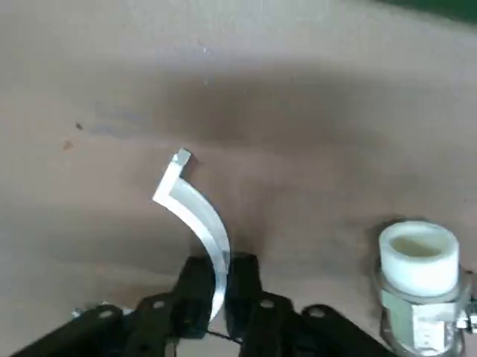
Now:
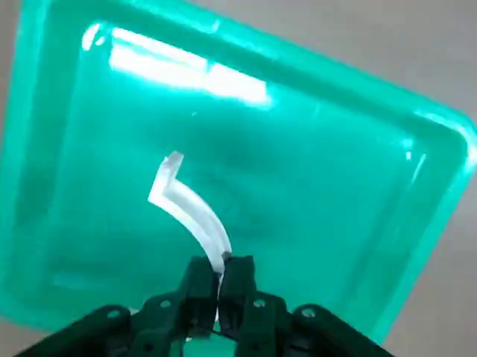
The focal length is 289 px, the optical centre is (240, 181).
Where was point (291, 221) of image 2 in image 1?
out of view
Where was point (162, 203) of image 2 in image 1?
moved
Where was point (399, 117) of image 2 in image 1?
out of view
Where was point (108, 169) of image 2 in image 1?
out of view
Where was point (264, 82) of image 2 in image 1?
out of view
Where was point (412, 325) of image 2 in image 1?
out of view
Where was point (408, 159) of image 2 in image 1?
out of view
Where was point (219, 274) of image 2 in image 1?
moved
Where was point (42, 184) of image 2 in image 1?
out of view
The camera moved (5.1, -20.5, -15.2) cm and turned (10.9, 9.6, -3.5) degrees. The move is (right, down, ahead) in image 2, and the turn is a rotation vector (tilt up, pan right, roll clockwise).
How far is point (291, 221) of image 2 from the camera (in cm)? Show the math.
Same point in image 1: out of view, so can't triangulate
Depth by eye ≈ 25.3 cm
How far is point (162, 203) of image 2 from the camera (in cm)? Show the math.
Same point in image 1: it moved, so can't triangulate
Depth by eye ≈ 12.1 cm
